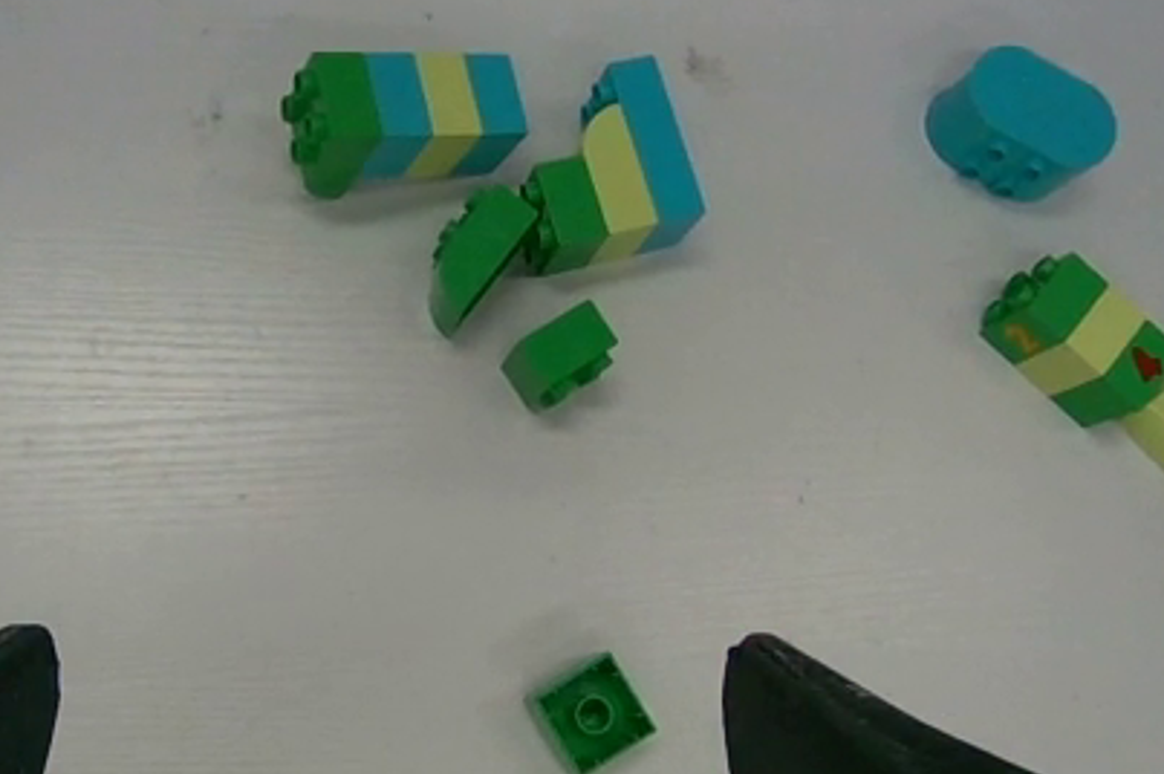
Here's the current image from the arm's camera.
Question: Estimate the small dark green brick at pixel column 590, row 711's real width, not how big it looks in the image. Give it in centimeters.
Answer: 3.4 centimeters

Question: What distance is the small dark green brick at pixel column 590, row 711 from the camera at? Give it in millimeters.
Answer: 393 millimeters

